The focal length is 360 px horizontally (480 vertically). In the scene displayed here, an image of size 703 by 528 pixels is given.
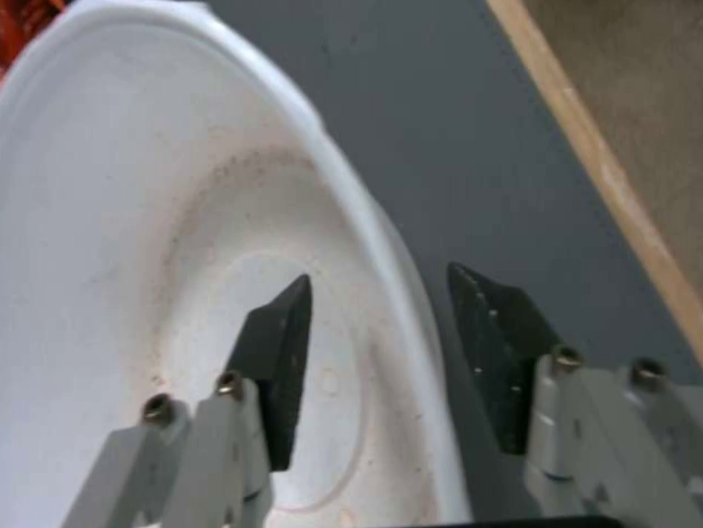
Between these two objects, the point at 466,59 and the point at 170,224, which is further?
the point at 170,224

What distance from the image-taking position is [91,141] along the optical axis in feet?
0.60

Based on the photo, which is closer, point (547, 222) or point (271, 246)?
point (547, 222)

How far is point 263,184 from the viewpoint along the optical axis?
19.5cm

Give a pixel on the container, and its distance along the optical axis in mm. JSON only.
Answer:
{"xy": [142, 220], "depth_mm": 205}

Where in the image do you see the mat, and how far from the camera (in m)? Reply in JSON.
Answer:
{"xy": [469, 147], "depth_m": 0.175}

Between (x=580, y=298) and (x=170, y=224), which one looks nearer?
(x=580, y=298)

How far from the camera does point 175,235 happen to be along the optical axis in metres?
0.21

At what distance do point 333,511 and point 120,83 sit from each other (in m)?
0.21

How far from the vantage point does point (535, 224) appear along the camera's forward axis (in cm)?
16.7

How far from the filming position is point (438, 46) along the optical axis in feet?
0.57

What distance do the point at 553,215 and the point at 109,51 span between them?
20.8 cm

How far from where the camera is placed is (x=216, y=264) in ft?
0.69

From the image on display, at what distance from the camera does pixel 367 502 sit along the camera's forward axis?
0.21 meters

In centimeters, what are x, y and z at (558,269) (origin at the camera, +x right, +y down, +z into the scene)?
(9.4, 0.2, 16.5)

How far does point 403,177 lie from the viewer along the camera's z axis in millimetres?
188

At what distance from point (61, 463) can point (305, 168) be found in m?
0.18

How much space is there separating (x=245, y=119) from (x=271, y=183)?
0.03m

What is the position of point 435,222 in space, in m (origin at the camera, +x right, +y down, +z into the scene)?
(0.043, -0.016, 0.184)
